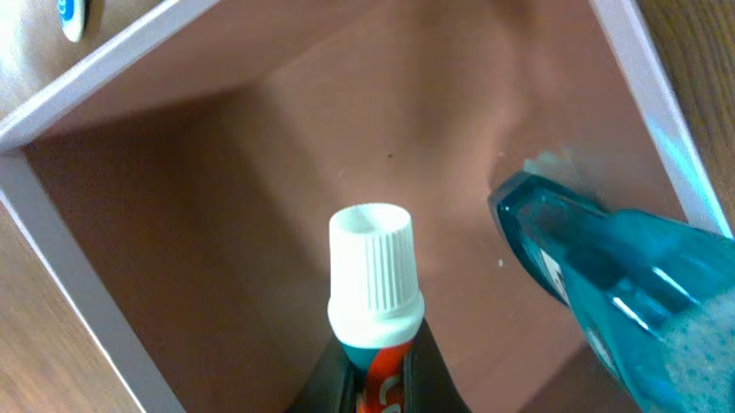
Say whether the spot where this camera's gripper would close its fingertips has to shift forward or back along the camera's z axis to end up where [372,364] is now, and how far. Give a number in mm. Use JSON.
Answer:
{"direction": "back", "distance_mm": 20}

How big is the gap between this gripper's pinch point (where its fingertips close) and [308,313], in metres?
0.130

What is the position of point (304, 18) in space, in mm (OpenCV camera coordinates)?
(-26, -81, 161)

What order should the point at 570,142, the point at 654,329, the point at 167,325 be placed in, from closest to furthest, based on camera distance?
the point at 654,329 < the point at 167,325 < the point at 570,142

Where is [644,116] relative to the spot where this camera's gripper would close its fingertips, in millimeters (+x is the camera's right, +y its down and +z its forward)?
(78, -60, 7)

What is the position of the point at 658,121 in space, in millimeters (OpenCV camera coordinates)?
(79, -23, 99)

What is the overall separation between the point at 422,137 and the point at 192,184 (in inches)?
5.17

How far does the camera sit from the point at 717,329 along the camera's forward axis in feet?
0.211

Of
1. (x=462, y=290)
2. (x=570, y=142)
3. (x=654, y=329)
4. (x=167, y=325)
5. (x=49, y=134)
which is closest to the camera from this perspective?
(x=654, y=329)

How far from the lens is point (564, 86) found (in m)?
0.180

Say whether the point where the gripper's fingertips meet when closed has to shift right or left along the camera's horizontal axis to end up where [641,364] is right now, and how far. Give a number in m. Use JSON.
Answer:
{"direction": "right", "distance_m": 0.054}

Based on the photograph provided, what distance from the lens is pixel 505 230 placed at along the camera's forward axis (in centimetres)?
17.7

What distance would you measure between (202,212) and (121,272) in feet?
0.219

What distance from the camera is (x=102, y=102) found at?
135 millimetres

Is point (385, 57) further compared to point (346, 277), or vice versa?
point (385, 57)

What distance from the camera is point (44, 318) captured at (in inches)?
9.81

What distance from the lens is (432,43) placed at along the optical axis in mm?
185

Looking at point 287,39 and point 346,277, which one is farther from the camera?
point 287,39

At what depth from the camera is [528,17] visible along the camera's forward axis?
0.176 meters

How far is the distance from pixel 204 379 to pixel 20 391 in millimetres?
208

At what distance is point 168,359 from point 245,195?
0.091 meters

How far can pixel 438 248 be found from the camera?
203mm

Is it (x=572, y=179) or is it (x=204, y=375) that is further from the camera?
(x=572, y=179)

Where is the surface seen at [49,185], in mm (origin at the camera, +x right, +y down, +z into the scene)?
(-120, -8, 140)

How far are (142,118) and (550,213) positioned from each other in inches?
7.02

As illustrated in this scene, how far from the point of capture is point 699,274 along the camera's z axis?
0.066 meters

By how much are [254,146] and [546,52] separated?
6.13 inches
